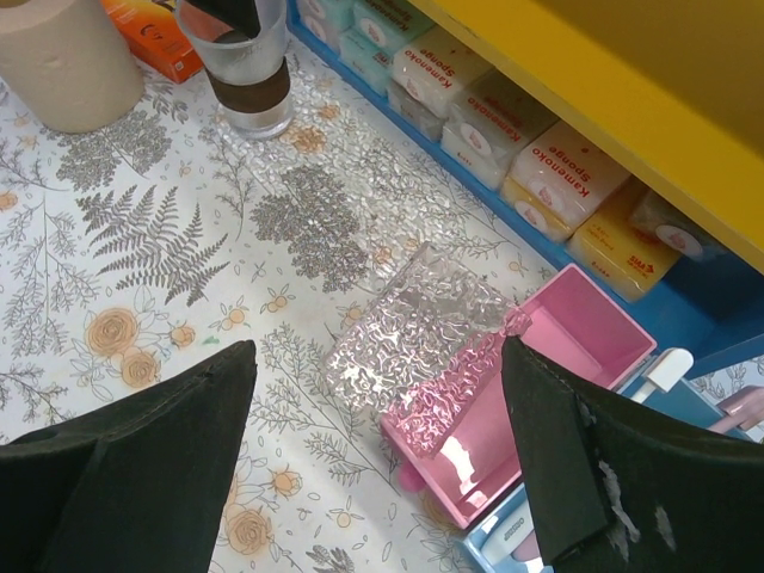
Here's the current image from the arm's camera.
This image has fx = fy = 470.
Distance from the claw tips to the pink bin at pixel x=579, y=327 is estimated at 25.0 centimetres.
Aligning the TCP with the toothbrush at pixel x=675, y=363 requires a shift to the right.
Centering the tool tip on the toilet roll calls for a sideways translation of 26.2 centimetres to the left.
